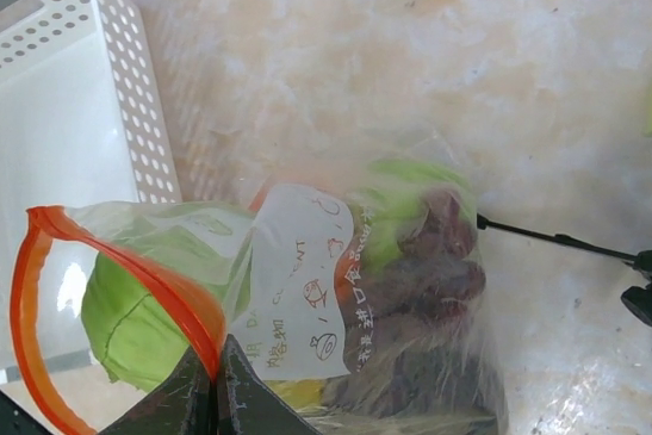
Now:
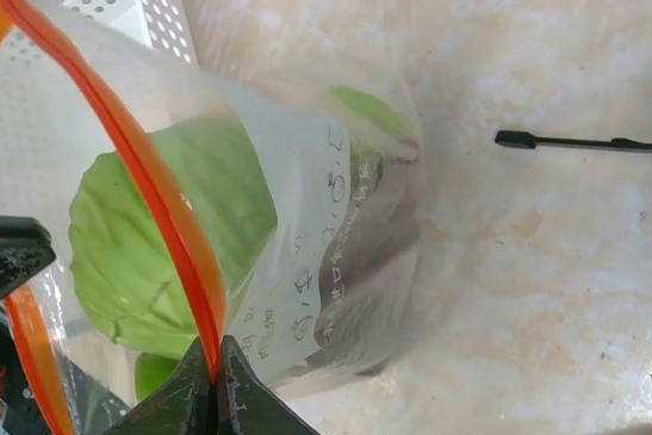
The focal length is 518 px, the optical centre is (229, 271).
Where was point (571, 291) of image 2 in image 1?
[510, 367]
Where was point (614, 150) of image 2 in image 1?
[556, 242]
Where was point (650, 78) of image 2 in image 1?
[590, 174]
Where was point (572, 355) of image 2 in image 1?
[507, 428]
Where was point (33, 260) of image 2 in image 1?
moved
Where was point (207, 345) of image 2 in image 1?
on the gripper
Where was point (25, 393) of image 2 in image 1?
out of view
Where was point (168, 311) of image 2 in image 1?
hidden
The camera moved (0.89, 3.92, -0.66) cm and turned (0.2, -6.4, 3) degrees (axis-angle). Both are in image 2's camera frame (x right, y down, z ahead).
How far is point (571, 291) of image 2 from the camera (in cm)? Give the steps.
Same point in image 1: (510, 367)
Lens distortion: small
With the camera's turn undone = (510, 367) rotated by (-0.2, 6.4, -3) degrees = (595, 358)
Shift in y = 358 − 291 = 67 px
Pixels from centre = 358 − 271 = 87 px
Depth = (focal length × move down − pixels from centre × move ahead) ÷ shift = (518 × 3.92 − 87 × (-0.66)) ÷ 67 = (2030.56 − (-57.42)) ÷ 67 = 2087.98 ÷ 67 = 31.2 cm
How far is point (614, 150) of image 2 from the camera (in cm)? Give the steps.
Same point in image 1: (556, 242)
Lens distortion: small
With the camera's turn undone = (556, 242) rotated by (-0.2, 6.4, -3) degrees = (641, 221)
Shift in y = 221 − 150 = 71 px
Pixels from centre = 221 − 271 = -50 px
Depth = (focal length × move down − pixels from centre × move ahead) ÷ shift = (518 × 3.92 − (-50) × (-0.66)) ÷ 71 = (2030.56 − 33) ÷ 71 = 1997.56 ÷ 71 = 28.1 cm
